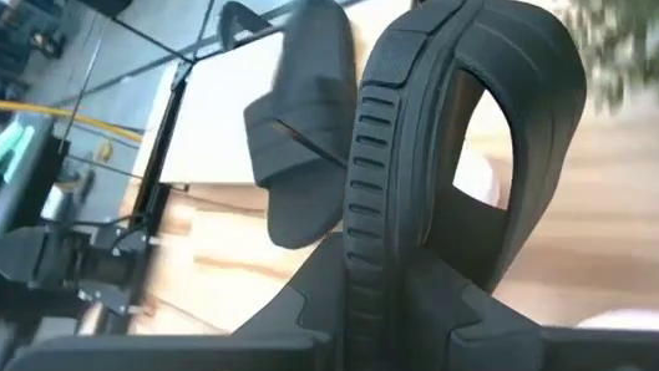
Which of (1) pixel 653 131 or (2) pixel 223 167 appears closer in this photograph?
(1) pixel 653 131

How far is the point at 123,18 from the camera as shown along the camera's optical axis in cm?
448.9

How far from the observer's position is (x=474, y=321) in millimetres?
62

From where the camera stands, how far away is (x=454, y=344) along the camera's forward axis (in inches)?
2.39

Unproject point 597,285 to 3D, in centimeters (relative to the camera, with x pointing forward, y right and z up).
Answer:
(25.3, 16.8, -6.3)

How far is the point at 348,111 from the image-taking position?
0.339 metres

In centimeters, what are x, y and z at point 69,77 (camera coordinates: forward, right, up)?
(505.9, -329.8, 136.6)

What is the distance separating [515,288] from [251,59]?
0.426 meters

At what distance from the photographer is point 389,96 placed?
94mm

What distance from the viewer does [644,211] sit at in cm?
24.7

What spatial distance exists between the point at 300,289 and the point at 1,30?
20.695 feet

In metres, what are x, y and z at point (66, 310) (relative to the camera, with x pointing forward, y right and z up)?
(0.877, -0.570, -0.271)

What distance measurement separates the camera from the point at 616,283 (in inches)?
9.70

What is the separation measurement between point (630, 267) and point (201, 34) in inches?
124.84

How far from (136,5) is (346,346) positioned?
5.056 metres

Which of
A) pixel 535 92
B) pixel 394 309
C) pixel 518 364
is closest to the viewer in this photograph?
pixel 518 364

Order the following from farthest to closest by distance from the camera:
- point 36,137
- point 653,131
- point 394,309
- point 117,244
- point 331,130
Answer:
point 36,137 → point 117,244 → point 331,130 → point 653,131 → point 394,309

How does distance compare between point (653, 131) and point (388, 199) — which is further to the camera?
point (653, 131)

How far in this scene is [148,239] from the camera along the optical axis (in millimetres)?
638

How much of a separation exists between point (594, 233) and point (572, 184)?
0.036 metres

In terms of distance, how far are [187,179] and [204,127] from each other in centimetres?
7.8

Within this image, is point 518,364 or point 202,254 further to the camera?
point 202,254

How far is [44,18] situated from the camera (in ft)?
15.763
